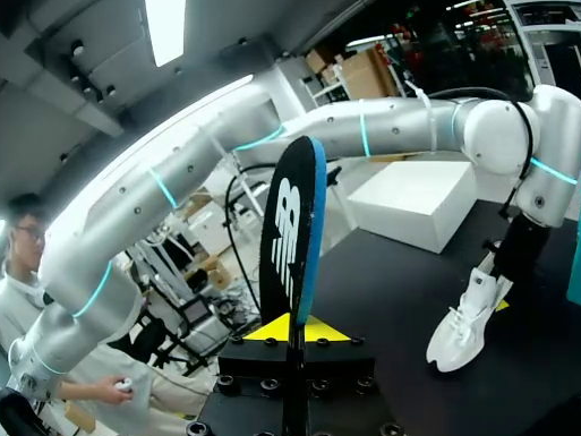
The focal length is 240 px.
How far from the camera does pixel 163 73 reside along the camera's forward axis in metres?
3.404

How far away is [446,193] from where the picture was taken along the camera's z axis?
0.558m

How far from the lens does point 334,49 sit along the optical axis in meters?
4.073

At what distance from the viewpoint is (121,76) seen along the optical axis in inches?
99.13

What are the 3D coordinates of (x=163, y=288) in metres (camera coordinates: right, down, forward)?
(-1.191, 0.639, 1.952)

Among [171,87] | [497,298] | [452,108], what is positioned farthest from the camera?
[171,87]

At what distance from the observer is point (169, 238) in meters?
4.055

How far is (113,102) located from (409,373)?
16.062 feet

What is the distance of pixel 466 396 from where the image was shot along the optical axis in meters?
0.247

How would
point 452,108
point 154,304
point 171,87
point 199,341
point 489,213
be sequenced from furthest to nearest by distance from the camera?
point 171,87 → point 154,304 → point 199,341 → point 489,213 → point 452,108

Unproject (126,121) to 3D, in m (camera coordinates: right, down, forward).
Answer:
(-3.310, -1.976, 3.728)

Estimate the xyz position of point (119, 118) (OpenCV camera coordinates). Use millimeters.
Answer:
(-3413, -2027, 3592)

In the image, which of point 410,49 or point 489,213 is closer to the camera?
point 489,213

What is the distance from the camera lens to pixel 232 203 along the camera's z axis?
2823 millimetres

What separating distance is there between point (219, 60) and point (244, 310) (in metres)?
4.735

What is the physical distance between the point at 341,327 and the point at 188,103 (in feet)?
16.147

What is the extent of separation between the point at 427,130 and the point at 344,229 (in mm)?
2096

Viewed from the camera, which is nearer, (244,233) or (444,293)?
(444,293)

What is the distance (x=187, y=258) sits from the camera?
421.8 centimetres

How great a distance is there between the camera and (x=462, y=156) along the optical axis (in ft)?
7.879

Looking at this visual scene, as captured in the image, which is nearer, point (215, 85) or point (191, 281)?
point (191, 281)

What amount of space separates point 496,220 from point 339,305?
56.0 cm

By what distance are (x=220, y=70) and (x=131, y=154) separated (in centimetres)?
246.5
